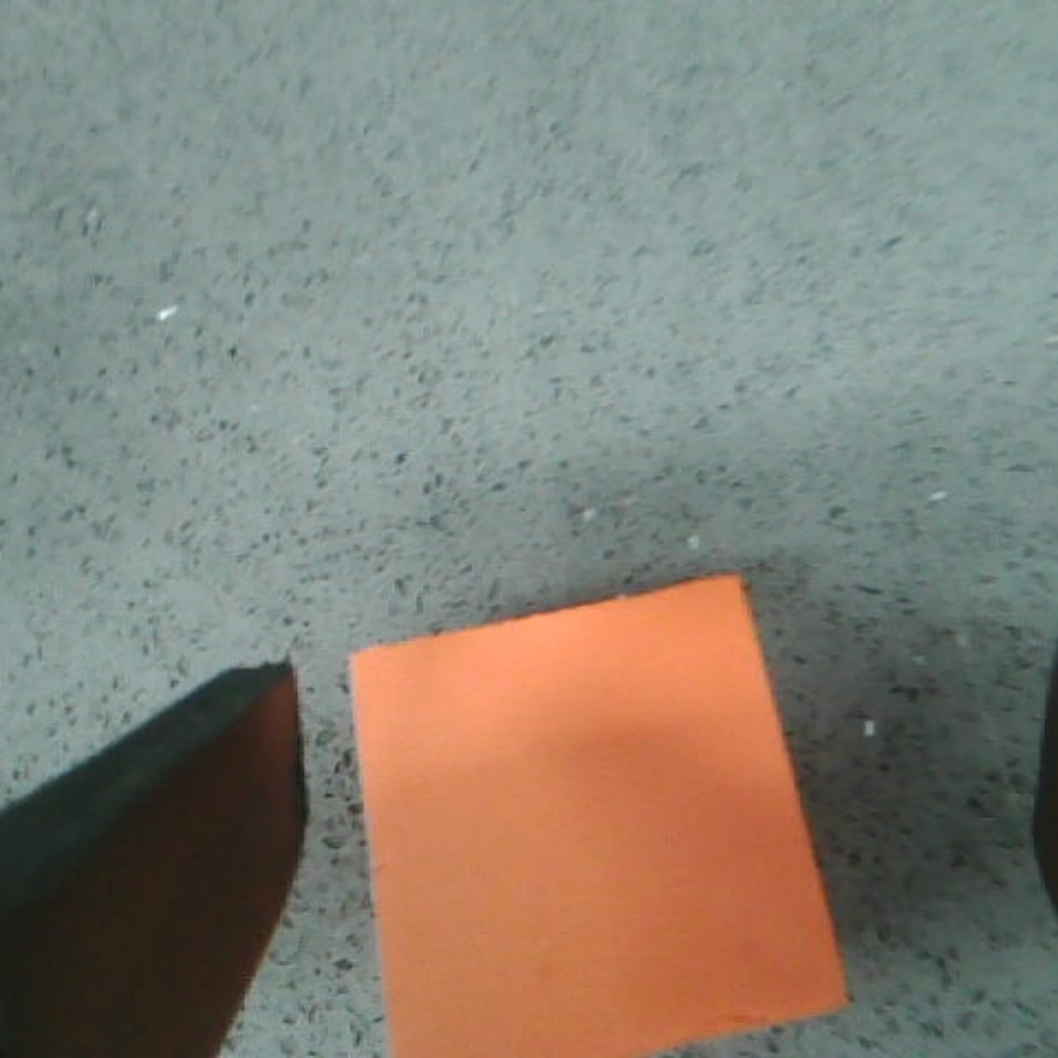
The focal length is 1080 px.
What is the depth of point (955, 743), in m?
0.220
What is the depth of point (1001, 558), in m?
0.236
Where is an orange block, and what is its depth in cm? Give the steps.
Position in the image: (598, 880)
Endpoints: (373, 878), (794, 791)
Size in pixels = √((794 - 373)² + (878 - 791)²) = 430 px
Real size ≈ 5.9 cm
Depth = focal length × real size / size in pixels = 1080 × 5.9 / 430 = 14.8 cm
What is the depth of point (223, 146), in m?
0.265
